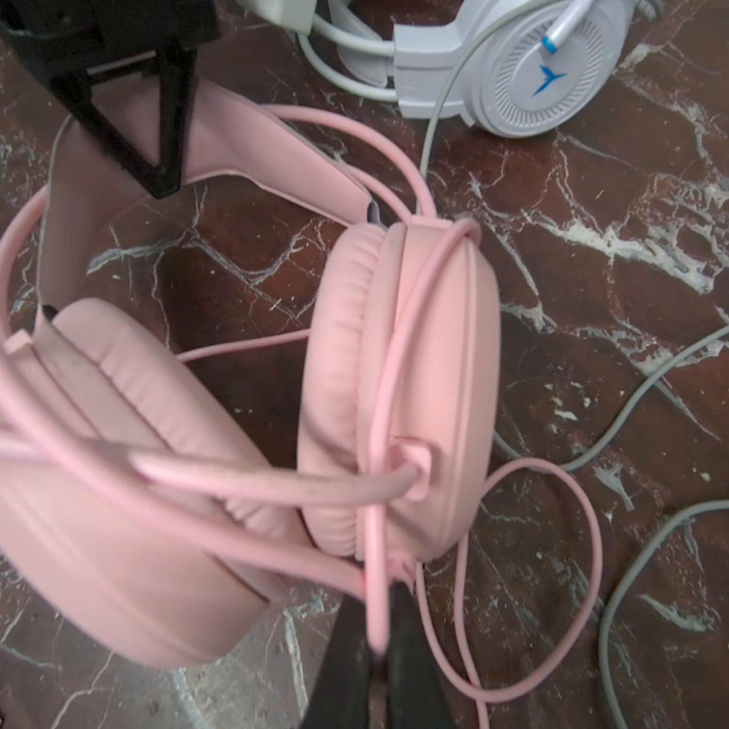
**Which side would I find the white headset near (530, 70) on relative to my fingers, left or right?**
right

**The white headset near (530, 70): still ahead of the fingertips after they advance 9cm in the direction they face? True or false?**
true

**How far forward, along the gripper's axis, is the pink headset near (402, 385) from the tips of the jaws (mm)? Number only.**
26

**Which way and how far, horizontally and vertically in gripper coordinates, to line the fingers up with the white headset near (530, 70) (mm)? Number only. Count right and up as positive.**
(88, 118)

